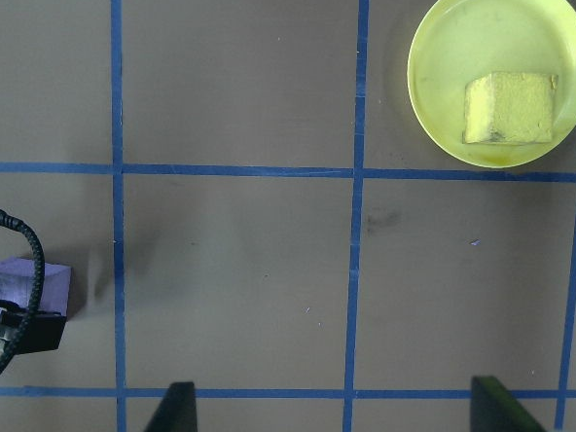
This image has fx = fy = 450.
[request] Tell me the distance between the surface at (208,140) and the yellow block at (511,107). In cm, please. Round it. Number only.
[reply] 29
[request] Tell me the distance between the surface at (319,246) and the yellow plate at (440,65). In cm, please. Round it. Number only.
[reply] 22
[request] Tell me the distance between the surface at (52,368) and the surface at (56,190). In cm, please. Round it. Number only.
[reply] 19
[request] Tell me the distance between the surface at (358,338) and the surface at (96,274). In cm, please. Round it. Number only.
[reply] 28
[request] Can you tell how far the yellow plate at (440,65) is from the camera, in cm? Round it. Number only.
[reply] 45
[request] Going by depth from the camera, is the surface at (96,274) the nearer one relative to the yellow block at (511,107)?
[reply] no
[request] the depth at the surface at (56,190), in cm? Round it. Number only.
[reply] 46
[request] So how far away from us is the surface at (52,368) in this picture, in cm? Round it. Number only.
[reply] 48
